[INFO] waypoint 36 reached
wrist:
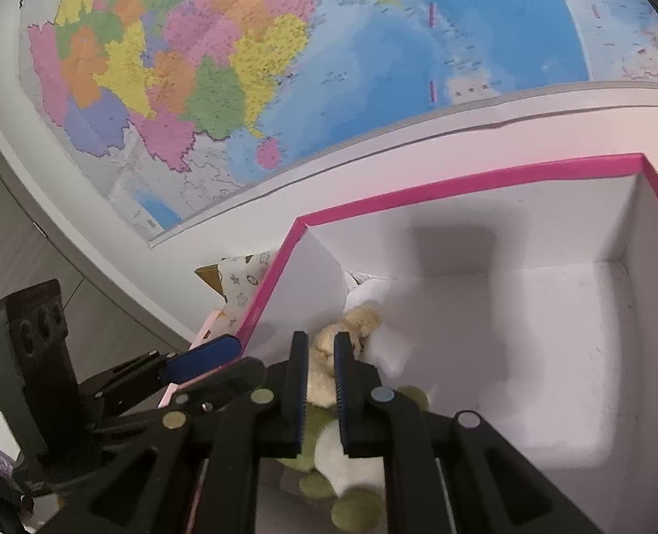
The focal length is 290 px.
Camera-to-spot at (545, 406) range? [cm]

13.4

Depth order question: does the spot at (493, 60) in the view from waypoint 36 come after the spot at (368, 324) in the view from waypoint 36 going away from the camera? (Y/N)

N

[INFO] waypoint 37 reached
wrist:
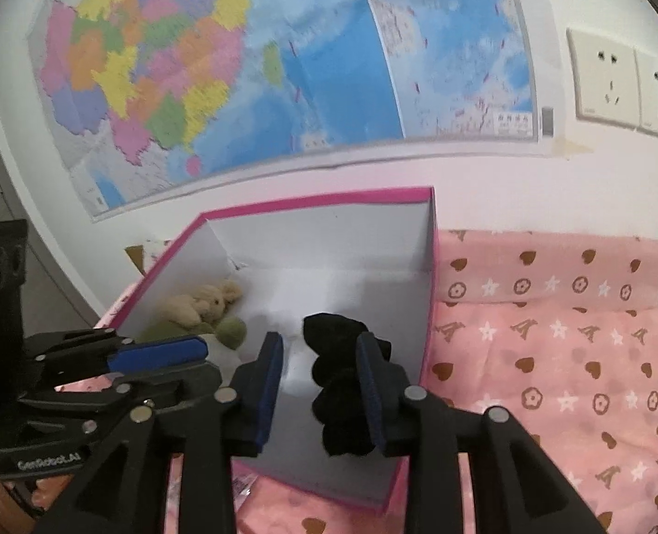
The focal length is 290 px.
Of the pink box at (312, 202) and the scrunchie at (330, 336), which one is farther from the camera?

pink box

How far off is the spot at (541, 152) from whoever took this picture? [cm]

19.4

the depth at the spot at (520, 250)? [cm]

24.4

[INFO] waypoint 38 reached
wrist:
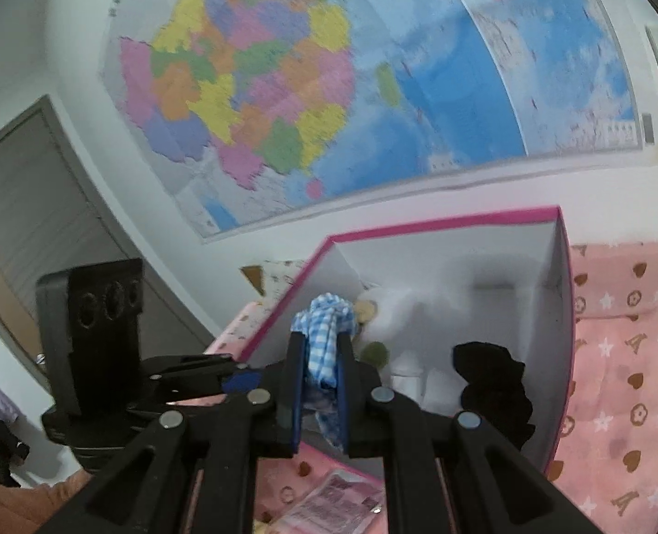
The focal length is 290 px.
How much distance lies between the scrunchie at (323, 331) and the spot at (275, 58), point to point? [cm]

31.3

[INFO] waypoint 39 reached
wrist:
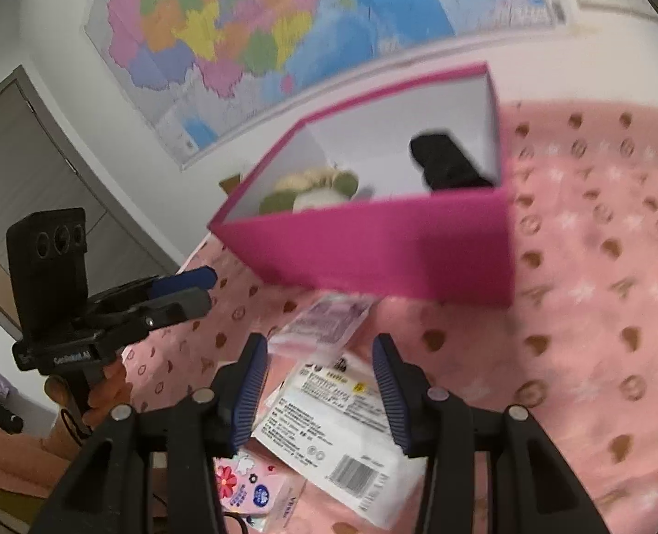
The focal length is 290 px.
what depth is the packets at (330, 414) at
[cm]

16.9

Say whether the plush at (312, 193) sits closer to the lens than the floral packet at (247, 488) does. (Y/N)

N

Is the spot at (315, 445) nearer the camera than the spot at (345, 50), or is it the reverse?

spot at (315, 445)

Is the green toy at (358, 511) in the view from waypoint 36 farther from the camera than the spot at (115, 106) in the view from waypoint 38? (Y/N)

N

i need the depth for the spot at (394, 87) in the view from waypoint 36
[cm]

16.0

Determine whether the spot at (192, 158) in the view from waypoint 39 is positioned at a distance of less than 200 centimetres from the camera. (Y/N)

Y

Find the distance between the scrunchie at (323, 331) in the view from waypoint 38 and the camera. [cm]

12.0

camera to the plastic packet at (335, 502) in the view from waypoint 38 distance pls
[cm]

18.4

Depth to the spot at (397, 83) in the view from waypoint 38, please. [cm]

22.3

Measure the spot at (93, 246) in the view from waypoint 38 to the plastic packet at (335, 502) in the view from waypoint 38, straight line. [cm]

148.4

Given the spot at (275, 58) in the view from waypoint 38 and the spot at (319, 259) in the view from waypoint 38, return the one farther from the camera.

spot at (319, 259) in the view from waypoint 38

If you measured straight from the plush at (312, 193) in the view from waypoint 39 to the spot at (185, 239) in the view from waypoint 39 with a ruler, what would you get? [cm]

114.0

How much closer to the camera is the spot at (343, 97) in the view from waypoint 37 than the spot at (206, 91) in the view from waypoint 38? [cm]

12.2

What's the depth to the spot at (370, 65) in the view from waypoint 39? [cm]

31.4

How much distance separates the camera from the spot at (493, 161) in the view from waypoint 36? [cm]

17.5

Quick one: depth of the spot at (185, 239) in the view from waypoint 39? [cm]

122.7

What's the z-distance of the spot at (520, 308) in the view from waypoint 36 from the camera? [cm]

18.9

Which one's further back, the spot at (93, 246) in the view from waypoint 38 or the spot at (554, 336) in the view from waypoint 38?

spot at (93, 246) in the view from waypoint 38

